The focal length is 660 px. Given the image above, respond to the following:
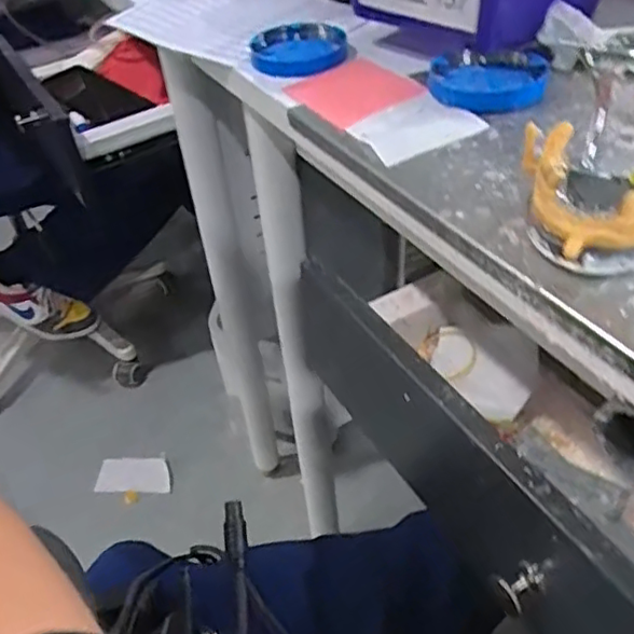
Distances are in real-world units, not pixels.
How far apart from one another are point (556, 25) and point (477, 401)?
276mm

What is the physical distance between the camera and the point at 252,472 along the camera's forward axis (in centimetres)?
126.2

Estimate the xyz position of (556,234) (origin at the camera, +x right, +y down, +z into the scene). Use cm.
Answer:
(11.2, -3.9, 31.1)

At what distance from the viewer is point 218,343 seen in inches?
45.37

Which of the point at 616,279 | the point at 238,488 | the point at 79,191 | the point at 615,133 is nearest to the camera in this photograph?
the point at 616,279

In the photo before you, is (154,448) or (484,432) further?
(154,448)

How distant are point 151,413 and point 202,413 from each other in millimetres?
122

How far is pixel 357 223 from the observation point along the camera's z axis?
0.565 m

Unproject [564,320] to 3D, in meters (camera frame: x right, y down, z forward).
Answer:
(0.116, 0.002, 0.309)

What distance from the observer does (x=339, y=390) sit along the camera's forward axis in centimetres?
89.0

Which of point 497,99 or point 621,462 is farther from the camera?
point 497,99

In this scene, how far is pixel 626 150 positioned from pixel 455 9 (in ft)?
0.553

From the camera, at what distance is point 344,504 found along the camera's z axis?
3.971 feet

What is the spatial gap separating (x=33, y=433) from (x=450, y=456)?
105.4cm

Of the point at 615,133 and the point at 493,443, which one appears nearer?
the point at 493,443

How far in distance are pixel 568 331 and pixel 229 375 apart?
3.080 feet

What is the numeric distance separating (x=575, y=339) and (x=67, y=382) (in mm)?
1348

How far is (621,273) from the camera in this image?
307 millimetres

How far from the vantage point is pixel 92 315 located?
1405mm

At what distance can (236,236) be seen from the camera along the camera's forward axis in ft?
3.206

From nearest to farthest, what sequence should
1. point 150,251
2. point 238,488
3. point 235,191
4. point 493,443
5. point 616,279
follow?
point 616,279 → point 493,443 → point 235,191 → point 238,488 → point 150,251

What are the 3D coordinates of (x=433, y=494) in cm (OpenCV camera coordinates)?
(11.0, 16.8, 62.6)

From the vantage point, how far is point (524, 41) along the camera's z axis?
0.487m
